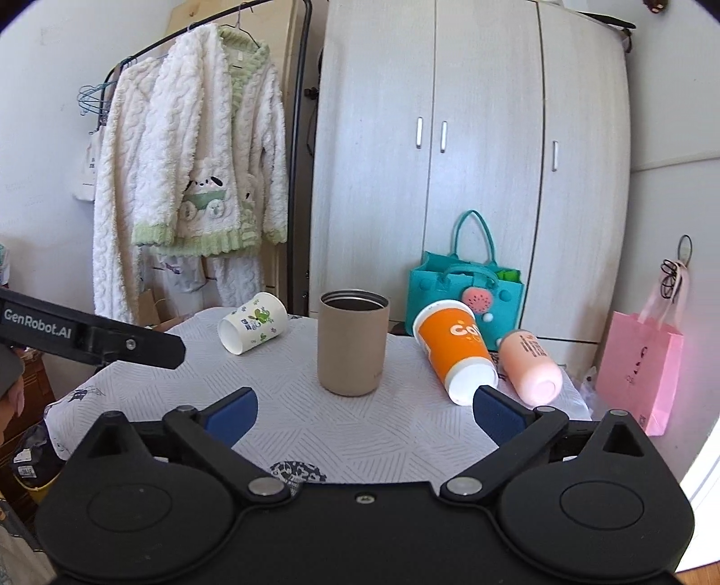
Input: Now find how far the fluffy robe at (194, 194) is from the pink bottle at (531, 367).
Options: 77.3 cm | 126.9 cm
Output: 77.3 cm
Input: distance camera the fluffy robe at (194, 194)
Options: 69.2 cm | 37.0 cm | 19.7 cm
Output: 69.2 cm
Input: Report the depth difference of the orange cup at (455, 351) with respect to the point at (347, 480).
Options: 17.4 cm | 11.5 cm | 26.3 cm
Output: 11.5 cm
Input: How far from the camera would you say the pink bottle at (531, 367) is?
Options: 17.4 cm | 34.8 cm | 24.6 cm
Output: 34.8 cm
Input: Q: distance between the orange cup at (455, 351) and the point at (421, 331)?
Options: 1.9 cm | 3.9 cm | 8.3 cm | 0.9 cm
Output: 8.3 cm
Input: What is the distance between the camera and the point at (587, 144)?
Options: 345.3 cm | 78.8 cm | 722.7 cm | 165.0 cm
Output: 78.8 cm
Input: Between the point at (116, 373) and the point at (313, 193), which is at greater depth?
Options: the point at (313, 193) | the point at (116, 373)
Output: the point at (313, 193)
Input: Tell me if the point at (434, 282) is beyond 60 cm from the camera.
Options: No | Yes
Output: Yes
